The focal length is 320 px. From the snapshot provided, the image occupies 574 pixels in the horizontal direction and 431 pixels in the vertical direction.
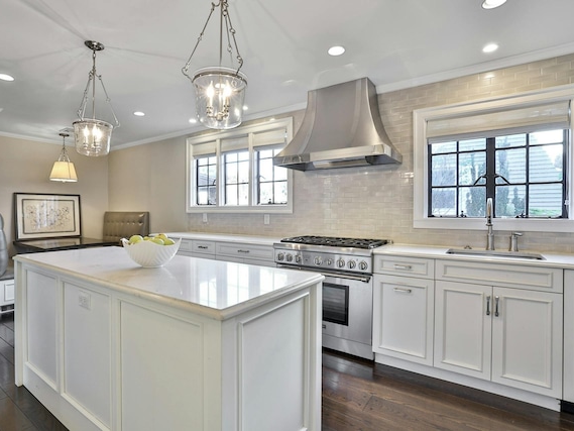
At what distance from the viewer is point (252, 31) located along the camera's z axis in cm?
223

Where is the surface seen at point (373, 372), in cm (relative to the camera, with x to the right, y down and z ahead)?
(69, 125, 258)

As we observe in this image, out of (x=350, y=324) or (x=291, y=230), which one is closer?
(x=350, y=324)

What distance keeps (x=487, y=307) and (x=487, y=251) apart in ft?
1.66

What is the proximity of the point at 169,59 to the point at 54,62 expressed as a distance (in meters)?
0.97

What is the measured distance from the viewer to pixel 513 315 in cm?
220

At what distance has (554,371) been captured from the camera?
209 centimetres

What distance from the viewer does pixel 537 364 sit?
2.14m

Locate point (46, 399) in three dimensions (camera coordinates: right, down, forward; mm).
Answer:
(-1529, 1168, 2027)

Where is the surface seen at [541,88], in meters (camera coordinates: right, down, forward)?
(1.99, -1.00, 2.58)

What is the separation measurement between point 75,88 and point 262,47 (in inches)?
82.6

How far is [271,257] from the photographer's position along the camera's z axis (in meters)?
3.33

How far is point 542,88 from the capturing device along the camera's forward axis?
2.57m

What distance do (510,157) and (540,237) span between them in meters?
0.71

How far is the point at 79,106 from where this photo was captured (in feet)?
12.4

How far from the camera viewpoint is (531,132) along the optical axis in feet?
8.80

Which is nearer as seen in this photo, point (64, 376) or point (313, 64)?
point (64, 376)

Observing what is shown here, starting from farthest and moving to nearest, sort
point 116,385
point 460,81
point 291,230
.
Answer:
point 291,230 → point 460,81 → point 116,385

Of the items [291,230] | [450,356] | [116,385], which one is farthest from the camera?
[291,230]

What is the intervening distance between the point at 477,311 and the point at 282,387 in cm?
160

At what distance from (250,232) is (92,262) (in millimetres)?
2432

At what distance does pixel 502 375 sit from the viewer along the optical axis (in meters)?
2.24

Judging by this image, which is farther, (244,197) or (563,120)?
(244,197)
